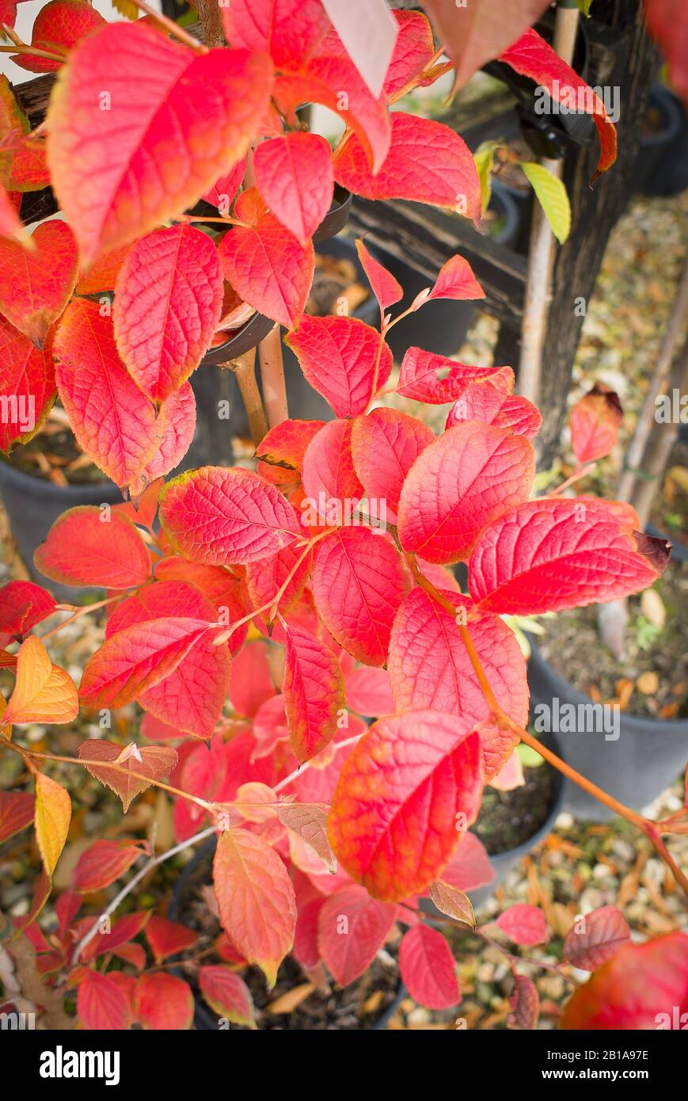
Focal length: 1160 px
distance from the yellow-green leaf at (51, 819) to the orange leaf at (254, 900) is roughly 12.3 cm
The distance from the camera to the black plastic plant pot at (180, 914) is 93.5 cm.
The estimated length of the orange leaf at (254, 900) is 8.1 cm.
